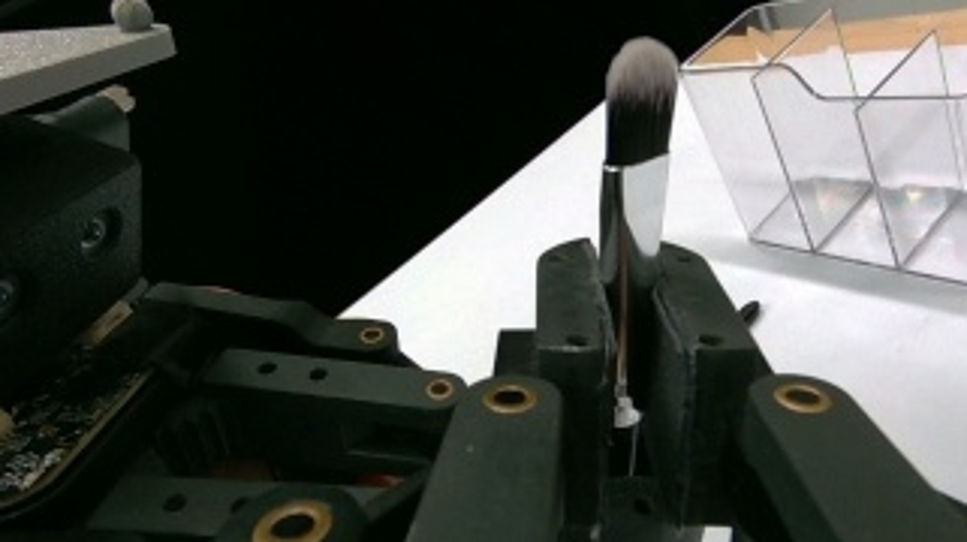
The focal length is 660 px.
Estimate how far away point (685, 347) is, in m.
0.077
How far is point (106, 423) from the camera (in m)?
0.105
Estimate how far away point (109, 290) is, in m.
0.124
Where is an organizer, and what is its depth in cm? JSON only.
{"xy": [854, 115], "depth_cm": 23.7}
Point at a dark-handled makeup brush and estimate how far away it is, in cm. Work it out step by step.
Location: (637, 82)
Edges: (624, 426), (644, 38)
Size in the image = sqrt((644 - 624)^2 + (426 - 38)^2) = 389 px
Actual size: about 5.1 cm
Depth = focal length * actual size / size in the image = 660 * 5.1 / 389 = 8.7 cm
